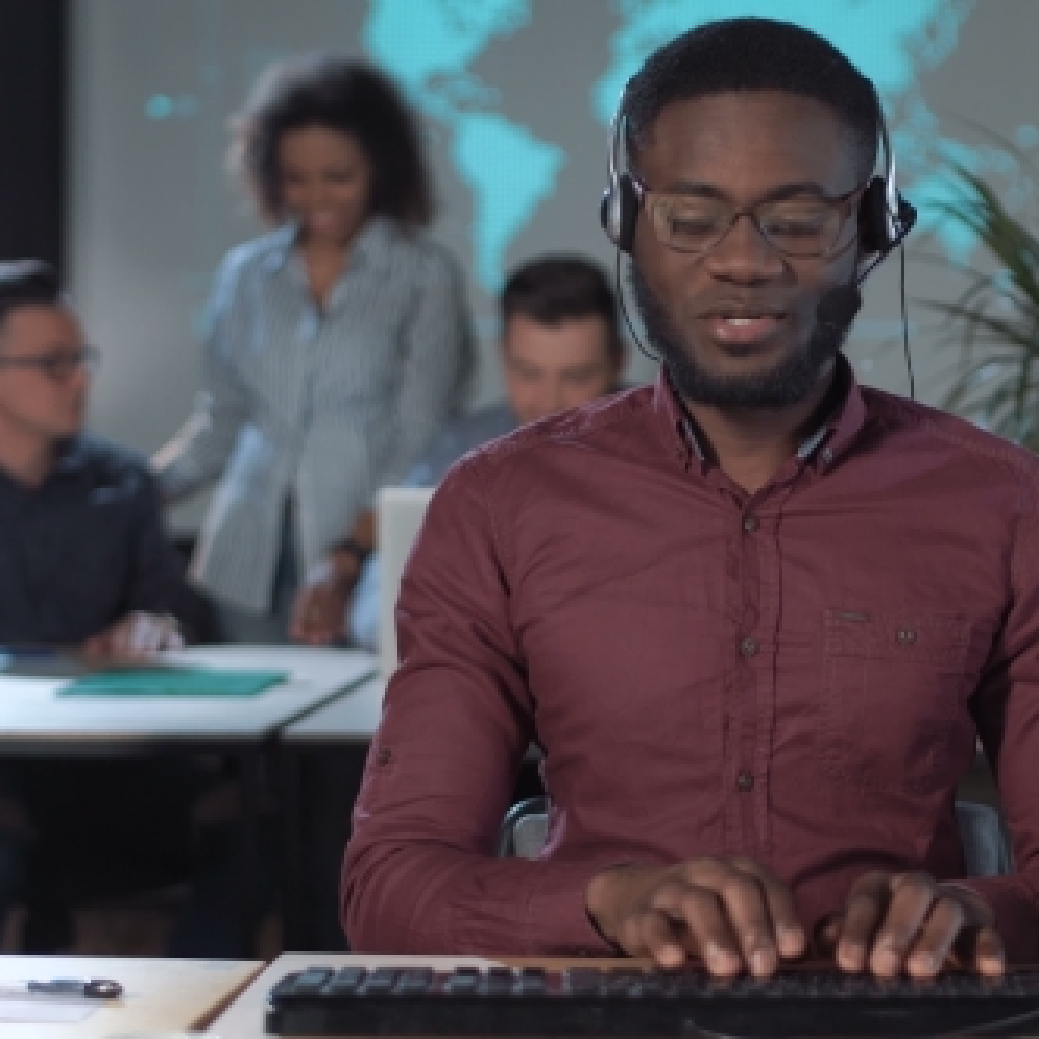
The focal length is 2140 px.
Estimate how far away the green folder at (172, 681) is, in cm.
304.5
